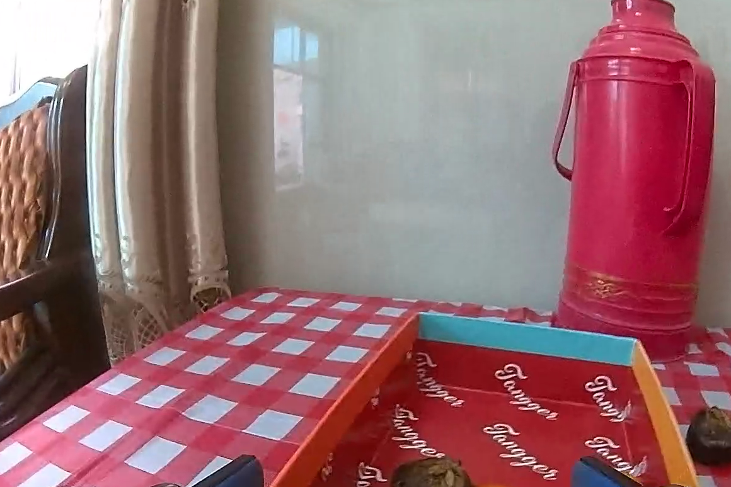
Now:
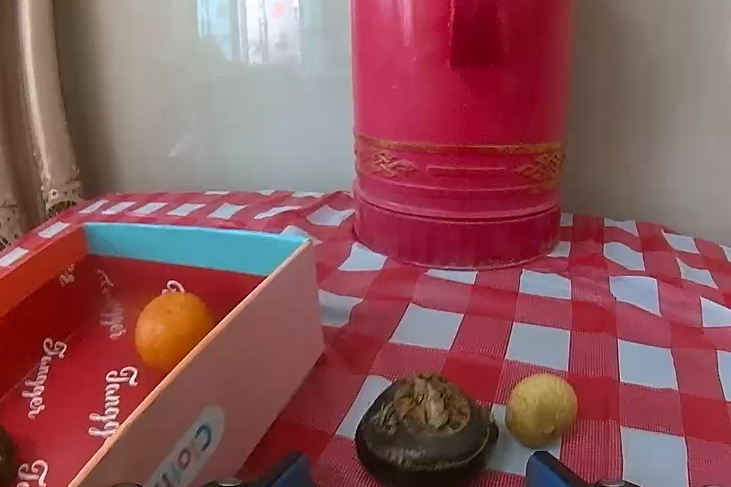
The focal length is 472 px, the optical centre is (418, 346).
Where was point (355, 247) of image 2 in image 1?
hidden
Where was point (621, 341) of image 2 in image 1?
out of view
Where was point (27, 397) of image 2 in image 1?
[411, 448]
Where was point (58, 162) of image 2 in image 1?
[212, 250]
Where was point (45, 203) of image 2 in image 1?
[191, 286]
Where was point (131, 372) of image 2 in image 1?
[505, 427]
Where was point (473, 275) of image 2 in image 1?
[662, 366]
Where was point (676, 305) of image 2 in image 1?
out of view
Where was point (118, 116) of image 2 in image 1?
[278, 215]
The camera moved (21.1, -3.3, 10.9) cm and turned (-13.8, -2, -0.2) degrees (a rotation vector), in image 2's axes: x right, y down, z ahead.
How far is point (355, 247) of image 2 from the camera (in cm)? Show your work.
Same point in image 1: hidden, so can't triangulate
Estimated depth: about 30.8 cm
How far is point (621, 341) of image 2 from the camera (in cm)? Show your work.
Same point in image 1: out of view, so can't triangulate
Estimated depth: about 22.4 cm
